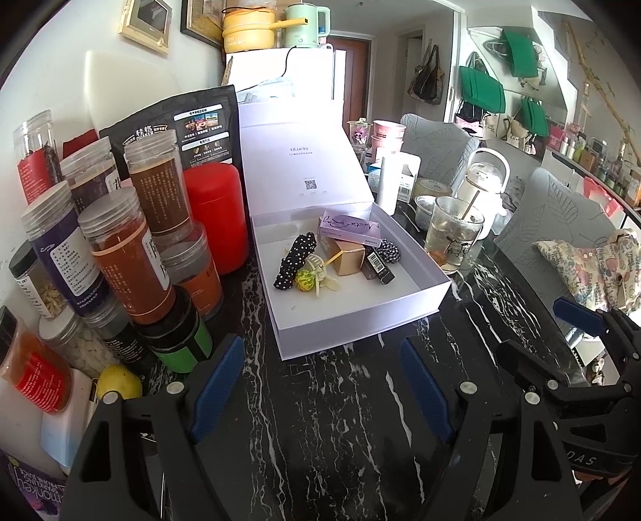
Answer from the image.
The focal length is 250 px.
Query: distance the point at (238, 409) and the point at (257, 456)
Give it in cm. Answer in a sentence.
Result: From the point at (238, 409) to the point at (257, 456) it is 5.4 centimeters.
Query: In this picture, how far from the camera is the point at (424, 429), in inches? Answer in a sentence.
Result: The z-distance from the camera to the point at (424, 429) is 7.8 inches.
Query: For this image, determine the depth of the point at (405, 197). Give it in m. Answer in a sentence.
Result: Along the camera's viewing axis, the point at (405, 197) is 0.558 meters out.
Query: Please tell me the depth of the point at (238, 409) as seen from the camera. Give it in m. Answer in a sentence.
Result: Seen from the camera, the point at (238, 409) lies at a depth of 0.214 meters.
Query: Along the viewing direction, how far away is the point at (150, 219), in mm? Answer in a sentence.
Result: The point at (150, 219) has a depth from the camera of 208 millimeters.
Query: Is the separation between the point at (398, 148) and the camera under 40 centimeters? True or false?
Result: False.
